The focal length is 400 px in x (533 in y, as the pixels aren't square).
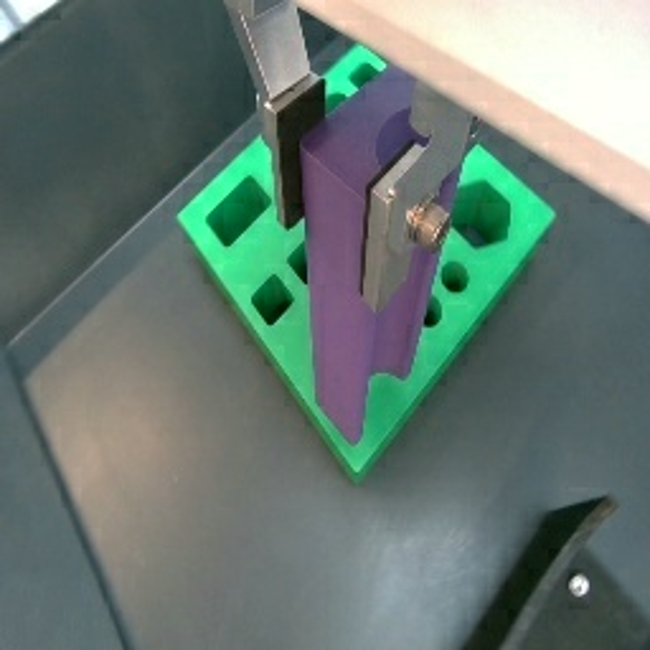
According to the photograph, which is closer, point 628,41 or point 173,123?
point 628,41

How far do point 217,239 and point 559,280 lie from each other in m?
0.307

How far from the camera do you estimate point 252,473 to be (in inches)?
12.70

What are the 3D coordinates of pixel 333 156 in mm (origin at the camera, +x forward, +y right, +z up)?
(130, 5, 42)

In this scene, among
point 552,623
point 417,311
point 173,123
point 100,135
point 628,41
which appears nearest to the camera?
point 628,41

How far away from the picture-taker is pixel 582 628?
0.270 m

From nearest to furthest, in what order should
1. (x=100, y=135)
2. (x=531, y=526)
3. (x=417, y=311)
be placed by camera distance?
(x=417, y=311), (x=531, y=526), (x=100, y=135)

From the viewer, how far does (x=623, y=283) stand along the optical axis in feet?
1.150

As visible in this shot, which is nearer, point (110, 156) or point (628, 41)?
point (628, 41)

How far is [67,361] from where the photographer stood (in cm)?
36.7

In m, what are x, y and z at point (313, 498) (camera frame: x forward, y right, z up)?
(0.313, -0.003, -0.103)

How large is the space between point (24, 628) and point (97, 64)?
0.326 meters

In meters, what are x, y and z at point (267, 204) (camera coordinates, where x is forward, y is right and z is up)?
(0.361, -0.045, 0.082)

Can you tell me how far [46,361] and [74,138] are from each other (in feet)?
0.513

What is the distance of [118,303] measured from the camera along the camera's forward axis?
1.256 feet

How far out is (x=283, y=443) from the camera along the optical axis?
12.94 inches

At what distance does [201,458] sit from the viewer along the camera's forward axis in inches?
12.96

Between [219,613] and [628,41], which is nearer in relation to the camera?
[628,41]

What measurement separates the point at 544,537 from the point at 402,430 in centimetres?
11.3

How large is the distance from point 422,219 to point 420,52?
4.2 cm

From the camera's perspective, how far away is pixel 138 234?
407mm

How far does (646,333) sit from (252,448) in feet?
1.121

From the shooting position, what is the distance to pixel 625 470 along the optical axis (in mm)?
302
